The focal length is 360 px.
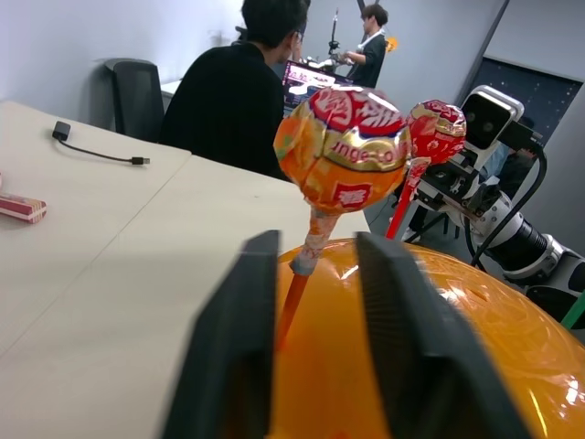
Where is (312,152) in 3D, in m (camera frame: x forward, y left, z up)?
(0.097, -0.006, 0.019)

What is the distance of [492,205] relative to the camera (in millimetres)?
383

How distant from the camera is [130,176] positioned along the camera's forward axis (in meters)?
0.59

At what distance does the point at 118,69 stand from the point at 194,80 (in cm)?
26.7

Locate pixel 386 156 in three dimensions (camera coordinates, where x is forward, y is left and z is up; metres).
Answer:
(0.096, -0.025, 0.017)

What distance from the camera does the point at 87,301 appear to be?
0.34 metres

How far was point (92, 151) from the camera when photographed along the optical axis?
62.8 centimetres

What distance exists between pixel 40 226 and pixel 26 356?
186 millimetres

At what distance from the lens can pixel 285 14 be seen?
38.50 inches

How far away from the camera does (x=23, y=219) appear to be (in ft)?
1.34

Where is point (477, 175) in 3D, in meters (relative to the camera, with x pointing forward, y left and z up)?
(0.360, -0.188, 0.047)

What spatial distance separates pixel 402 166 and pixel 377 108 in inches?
0.72

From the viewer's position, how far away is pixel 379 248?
9.3 centimetres

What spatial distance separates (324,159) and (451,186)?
0.32 metres

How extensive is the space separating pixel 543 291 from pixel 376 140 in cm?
42.2

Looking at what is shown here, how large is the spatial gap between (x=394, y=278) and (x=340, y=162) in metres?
0.04

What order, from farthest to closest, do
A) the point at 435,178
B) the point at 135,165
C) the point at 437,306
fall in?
the point at 135,165 → the point at 435,178 → the point at 437,306

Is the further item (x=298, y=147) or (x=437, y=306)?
(x=298, y=147)

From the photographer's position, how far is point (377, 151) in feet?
0.31

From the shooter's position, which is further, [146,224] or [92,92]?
[92,92]

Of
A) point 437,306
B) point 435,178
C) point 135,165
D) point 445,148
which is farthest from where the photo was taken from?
point 135,165

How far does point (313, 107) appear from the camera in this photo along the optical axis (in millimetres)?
104

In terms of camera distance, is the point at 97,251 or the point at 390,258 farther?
the point at 97,251
